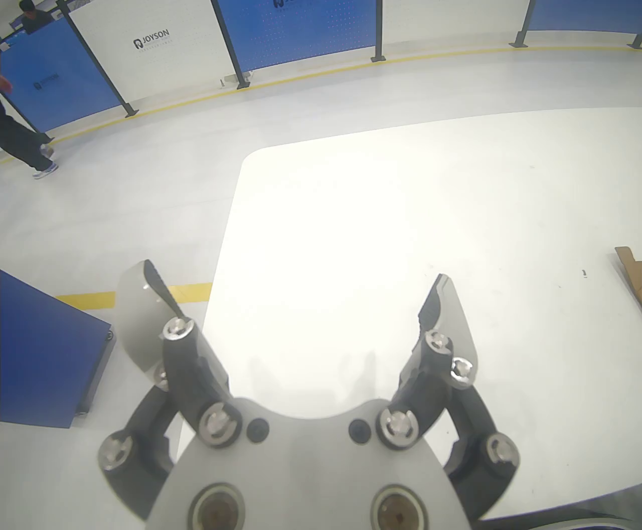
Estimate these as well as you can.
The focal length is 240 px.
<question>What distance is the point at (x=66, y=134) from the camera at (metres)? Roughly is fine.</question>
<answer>2.89 m</answer>
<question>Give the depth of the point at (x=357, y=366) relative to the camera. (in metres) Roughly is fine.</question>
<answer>0.26 m</answer>
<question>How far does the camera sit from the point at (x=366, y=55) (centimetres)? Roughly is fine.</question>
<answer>237 cm</answer>
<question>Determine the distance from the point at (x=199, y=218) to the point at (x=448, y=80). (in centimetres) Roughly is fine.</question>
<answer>241 cm</answer>
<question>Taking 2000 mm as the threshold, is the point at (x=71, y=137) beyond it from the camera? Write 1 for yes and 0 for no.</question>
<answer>1</answer>
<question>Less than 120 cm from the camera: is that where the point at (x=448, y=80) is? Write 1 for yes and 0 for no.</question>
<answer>0</answer>
